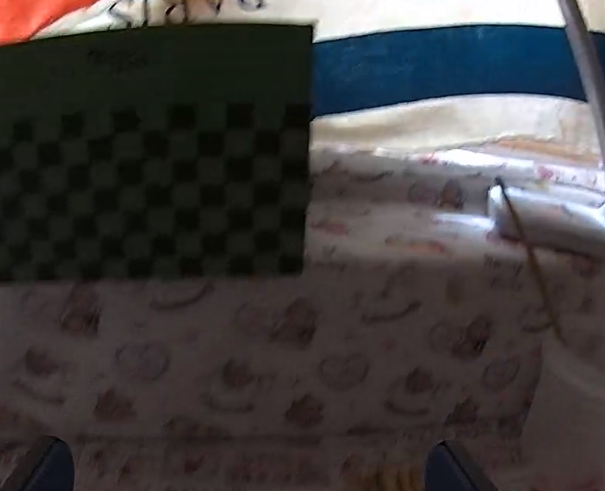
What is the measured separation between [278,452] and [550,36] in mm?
396

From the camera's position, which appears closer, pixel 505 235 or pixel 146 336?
pixel 146 336

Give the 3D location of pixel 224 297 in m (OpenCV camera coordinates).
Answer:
(-0.045, 0.030, 0.275)

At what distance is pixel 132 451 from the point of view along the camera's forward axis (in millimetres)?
295

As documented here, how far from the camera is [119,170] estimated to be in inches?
8.47

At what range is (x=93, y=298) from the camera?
0.853 ft

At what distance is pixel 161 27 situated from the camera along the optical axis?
193 mm

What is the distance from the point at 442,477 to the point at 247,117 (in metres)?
0.17

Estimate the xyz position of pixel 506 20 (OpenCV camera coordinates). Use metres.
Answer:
(0.172, -0.190, 0.341)

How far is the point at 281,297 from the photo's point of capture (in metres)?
0.28

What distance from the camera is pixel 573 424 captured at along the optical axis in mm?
274

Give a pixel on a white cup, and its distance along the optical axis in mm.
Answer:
(587, 406), 261 mm

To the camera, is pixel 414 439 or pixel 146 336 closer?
pixel 146 336

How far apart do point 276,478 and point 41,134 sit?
25.4 centimetres

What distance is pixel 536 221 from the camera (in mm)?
328

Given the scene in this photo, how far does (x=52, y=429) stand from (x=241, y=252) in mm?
195

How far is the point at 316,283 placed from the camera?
0.929 feet

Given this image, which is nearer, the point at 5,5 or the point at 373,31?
the point at 5,5
